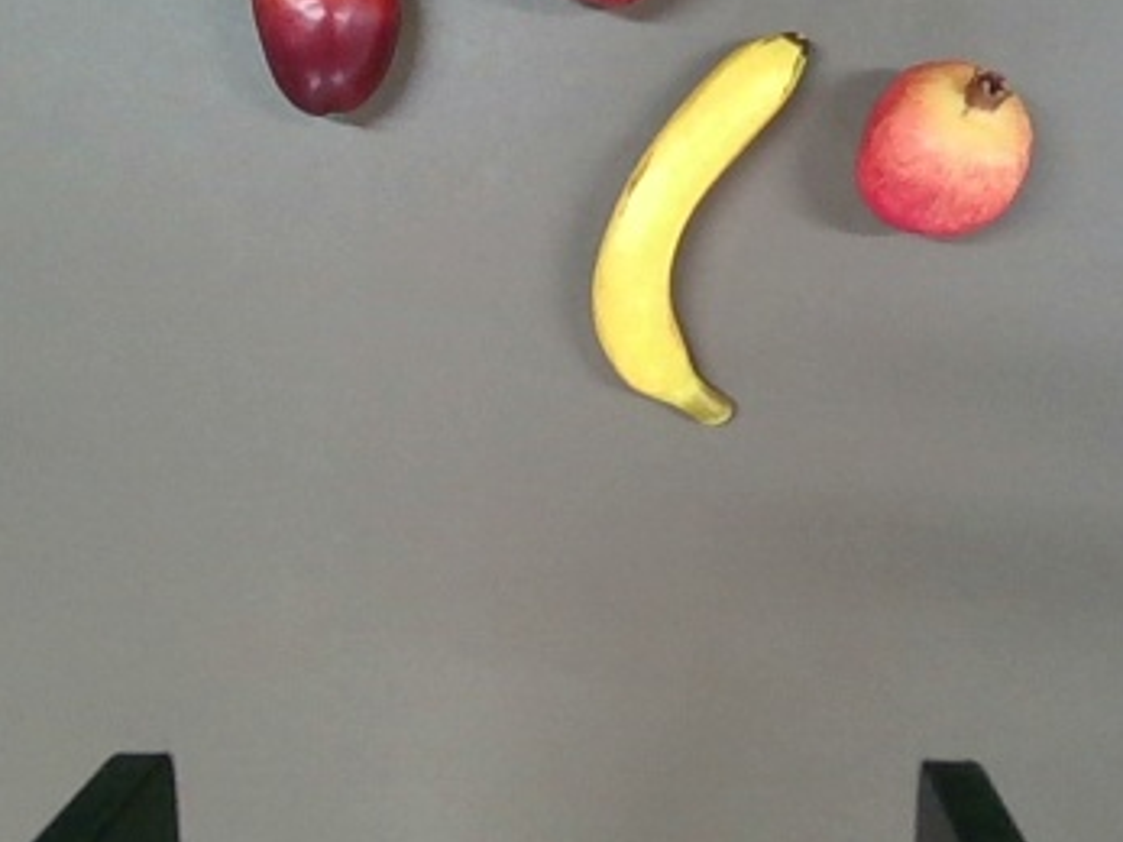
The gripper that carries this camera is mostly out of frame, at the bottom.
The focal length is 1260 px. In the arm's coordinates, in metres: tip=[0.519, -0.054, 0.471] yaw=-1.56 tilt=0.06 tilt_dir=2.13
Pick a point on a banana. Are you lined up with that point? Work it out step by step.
Banana: pixel (671, 221)
Going straight down, the gripper lands at: (649, 369)
Error right in the picture ~ 0.012 m
Error up in the picture ~ 0.072 m
Picture right, in the arm's axes = (cos(yaw), sin(yaw)) = (cos(-1.56), sin(-1.56)) = (0.011, -1.000)
Picture up, in the arm's axes = (-sin(yaw), cos(yaw)) = (1.000, 0.011)
Move = error right * picture right + error up * picture up = 0.012 * (0.011, -1.000) + 0.072 * (1.000, 0.011) = (0.072, -0.011) m
Target = tip + move = (0.519, -0.054) + (0.072, -0.011) = (0.591, -0.065) m
Length of the move = sqrt(0.072**2 + (-0.011)**2) = 0.073 m
Lined up (within 0.02 m)? 0.073 >= 0.02, so no
